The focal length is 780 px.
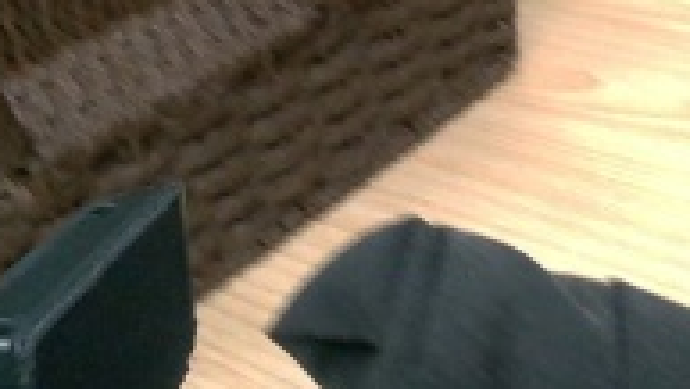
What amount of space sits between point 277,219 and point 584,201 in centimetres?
9.9

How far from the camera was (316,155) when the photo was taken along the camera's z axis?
243 millimetres

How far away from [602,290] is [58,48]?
132 mm

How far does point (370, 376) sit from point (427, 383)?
0.037ft

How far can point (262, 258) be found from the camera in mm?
250

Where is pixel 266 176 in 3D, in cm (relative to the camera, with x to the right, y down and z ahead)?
(-2.3, -0.5, 23.3)

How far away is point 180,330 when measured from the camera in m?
0.094

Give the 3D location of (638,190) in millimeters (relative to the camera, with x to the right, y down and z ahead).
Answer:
(96, -1, 247)

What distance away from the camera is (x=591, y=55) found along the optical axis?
299 millimetres

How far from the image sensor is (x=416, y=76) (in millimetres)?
257

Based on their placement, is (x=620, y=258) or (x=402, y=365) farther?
(x=620, y=258)

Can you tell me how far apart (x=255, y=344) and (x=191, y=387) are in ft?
0.069

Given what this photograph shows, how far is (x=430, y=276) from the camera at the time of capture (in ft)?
0.515

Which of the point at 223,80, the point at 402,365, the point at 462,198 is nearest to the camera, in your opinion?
the point at 402,365

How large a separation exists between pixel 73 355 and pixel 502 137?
22.0 cm

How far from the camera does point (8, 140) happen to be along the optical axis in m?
0.179

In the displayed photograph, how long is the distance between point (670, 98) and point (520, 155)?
0.063 meters

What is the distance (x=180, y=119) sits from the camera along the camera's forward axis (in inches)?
8.07

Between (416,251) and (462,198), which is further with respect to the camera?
(462,198)

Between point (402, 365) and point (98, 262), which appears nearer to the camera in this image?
point (98, 262)

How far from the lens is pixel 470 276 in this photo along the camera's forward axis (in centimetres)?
15.9

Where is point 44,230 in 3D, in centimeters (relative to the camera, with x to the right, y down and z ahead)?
(-7.2, 0.9, 19.6)

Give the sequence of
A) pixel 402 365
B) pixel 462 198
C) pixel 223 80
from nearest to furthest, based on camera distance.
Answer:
pixel 402 365 < pixel 223 80 < pixel 462 198
